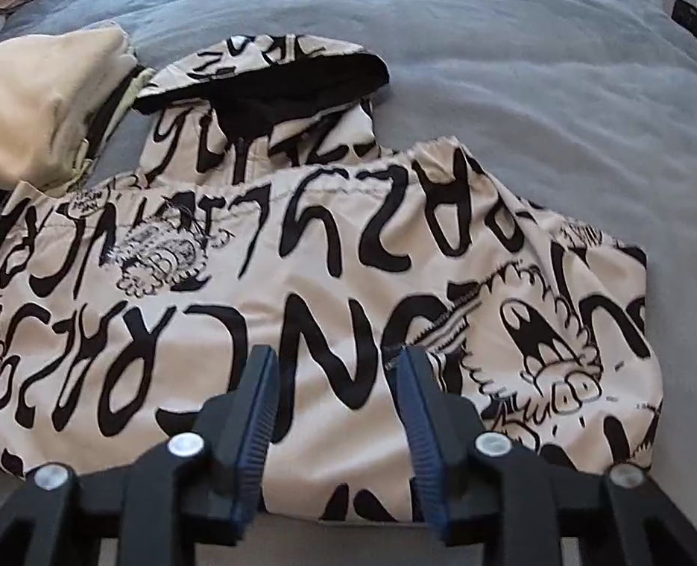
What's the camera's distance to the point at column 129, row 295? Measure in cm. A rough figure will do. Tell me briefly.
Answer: About 32cm from the camera.
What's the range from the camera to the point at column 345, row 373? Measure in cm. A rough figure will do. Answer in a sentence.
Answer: I'd estimate 27cm.
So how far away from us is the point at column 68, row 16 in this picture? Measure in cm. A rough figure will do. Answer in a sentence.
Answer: It's 82cm away.
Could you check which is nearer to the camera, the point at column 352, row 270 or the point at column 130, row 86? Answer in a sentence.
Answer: The point at column 352, row 270 is nearer the lens.
